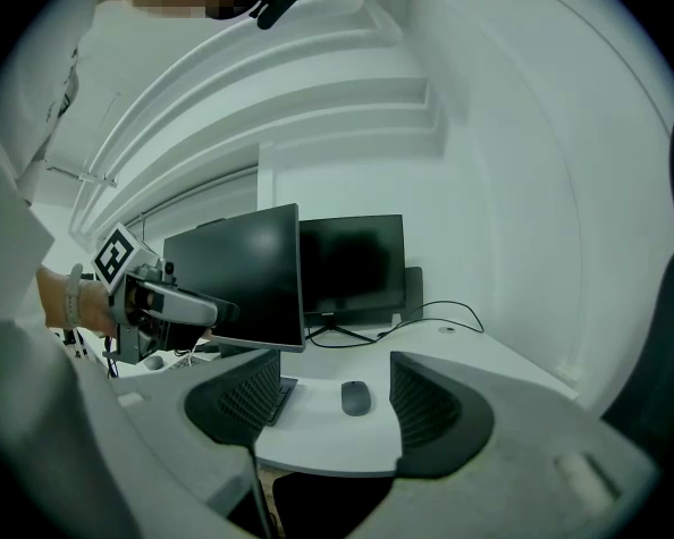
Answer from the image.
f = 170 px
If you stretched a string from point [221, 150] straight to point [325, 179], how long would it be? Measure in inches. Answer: approx 30.6 in
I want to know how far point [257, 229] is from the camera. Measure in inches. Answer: I'd say 14.8 in.
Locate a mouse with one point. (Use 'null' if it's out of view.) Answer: [355, 399]
